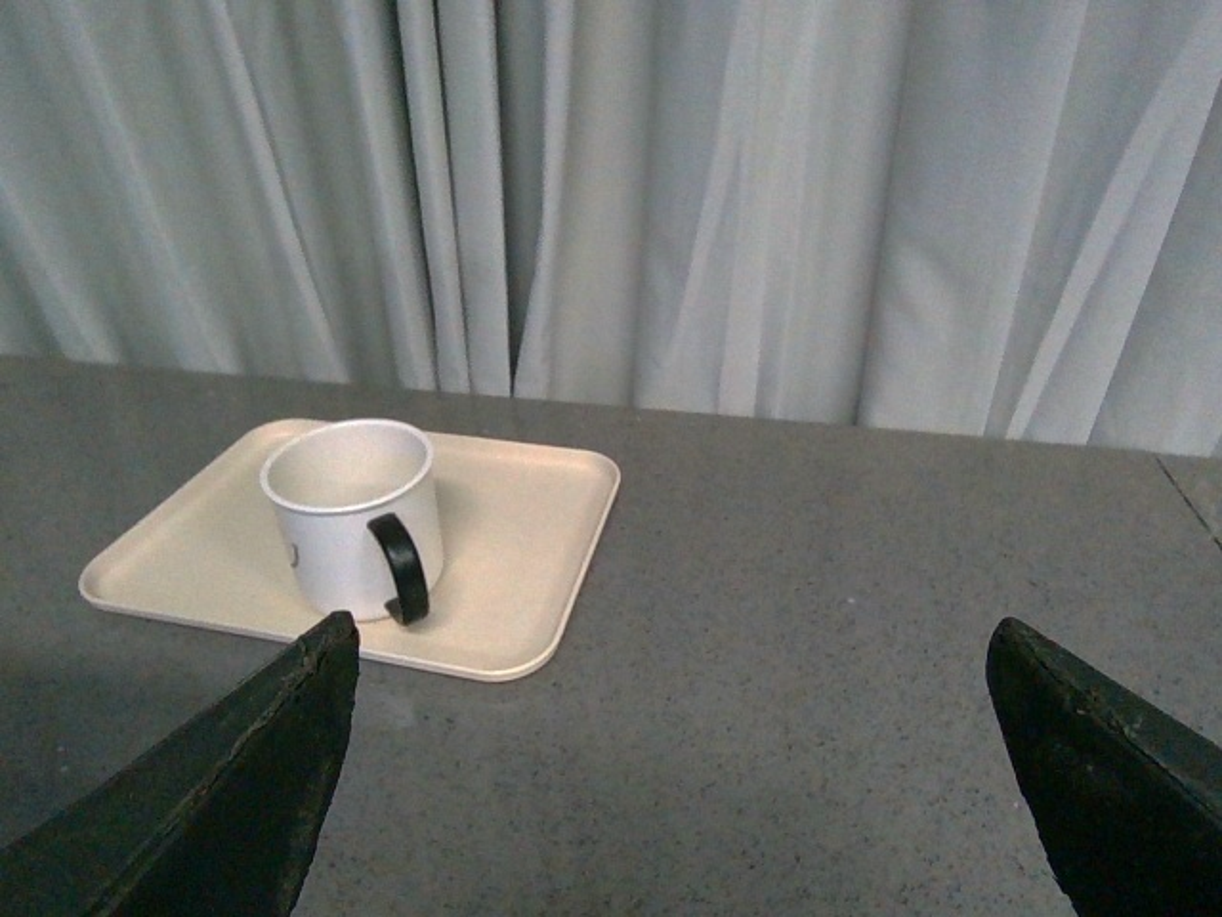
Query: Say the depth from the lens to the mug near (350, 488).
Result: 45.9 centimetres.
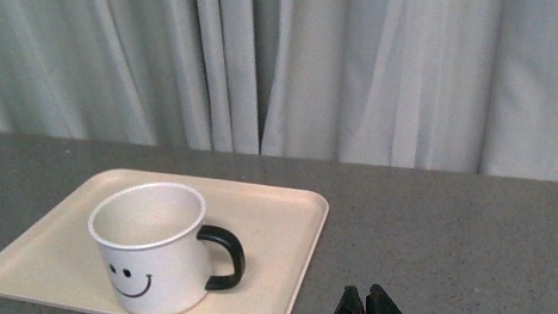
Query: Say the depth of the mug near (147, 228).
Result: 43.6 centimetres.
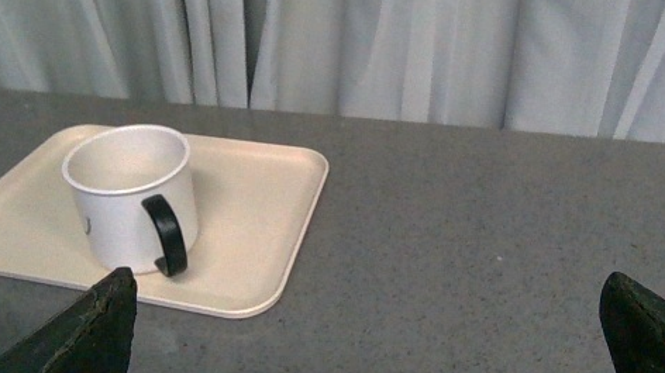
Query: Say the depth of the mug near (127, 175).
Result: 45.7 centimetres.
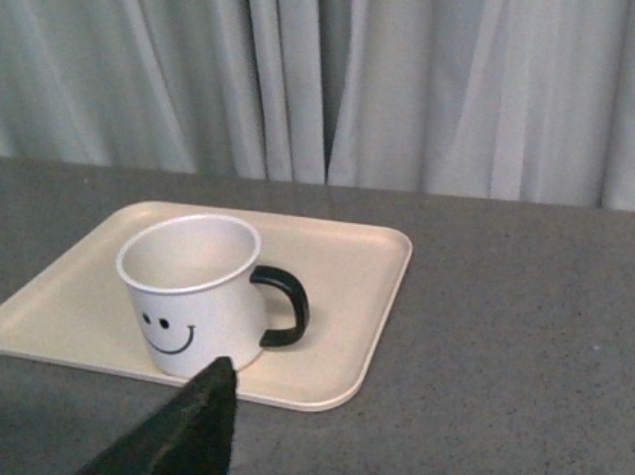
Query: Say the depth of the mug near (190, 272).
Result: 45.2 centimetres.
